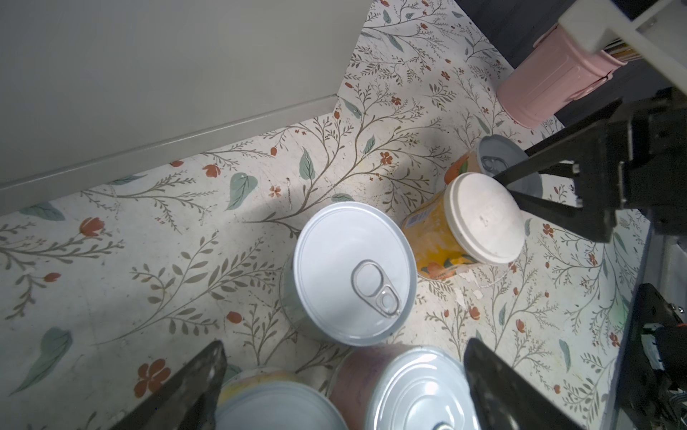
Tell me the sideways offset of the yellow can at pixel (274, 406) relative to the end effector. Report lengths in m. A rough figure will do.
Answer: 0.03 to the left
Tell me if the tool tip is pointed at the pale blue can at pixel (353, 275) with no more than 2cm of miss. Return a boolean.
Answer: true
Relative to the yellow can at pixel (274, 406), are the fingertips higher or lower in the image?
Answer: higher
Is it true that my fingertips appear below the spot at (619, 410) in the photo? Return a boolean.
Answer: false
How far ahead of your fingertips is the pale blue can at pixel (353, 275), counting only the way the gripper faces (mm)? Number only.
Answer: 45
